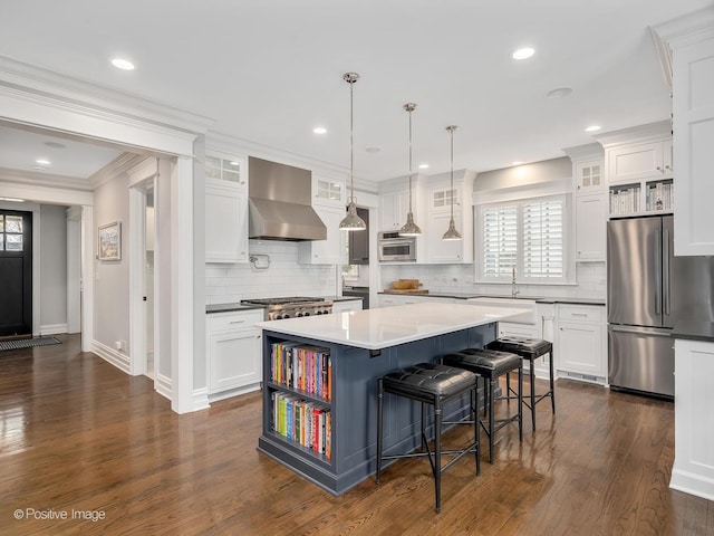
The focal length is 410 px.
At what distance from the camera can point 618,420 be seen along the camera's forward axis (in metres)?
3.39

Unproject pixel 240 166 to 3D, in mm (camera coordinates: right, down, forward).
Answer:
(-1274, -1103, 4449)

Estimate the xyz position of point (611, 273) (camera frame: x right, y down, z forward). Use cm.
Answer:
(262, 5, 419)

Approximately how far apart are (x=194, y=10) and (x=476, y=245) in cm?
469

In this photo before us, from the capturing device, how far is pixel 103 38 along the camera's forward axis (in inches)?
95.5

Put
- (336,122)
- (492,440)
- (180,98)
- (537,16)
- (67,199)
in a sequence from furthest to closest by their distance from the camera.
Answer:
(67,199) > (336,122) > (180,98) > (492,440) > (537,16)

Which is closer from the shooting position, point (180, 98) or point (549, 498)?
point (549, 498)

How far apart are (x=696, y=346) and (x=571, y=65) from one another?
1.94 m

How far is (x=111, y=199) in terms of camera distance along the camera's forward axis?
544 cm

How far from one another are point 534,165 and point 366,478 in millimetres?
4506

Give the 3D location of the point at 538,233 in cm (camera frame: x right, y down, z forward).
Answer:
(236, -44, 530)

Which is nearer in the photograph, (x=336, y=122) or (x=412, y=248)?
(x=336, y=122)

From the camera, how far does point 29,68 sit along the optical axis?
272 cm

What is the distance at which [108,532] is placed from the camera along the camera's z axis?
2004 millimetres

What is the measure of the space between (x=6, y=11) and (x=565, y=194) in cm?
533

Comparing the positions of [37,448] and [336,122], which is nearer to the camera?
[37,448]

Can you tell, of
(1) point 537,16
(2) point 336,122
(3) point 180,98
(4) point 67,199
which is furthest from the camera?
(4) point 67,199

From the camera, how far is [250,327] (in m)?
4.20

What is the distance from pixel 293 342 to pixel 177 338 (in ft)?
4.63

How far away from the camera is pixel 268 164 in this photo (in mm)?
4738

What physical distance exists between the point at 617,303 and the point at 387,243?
3255mm

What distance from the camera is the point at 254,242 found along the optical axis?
5000 millimetres

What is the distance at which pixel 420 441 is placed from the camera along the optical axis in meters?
2.95
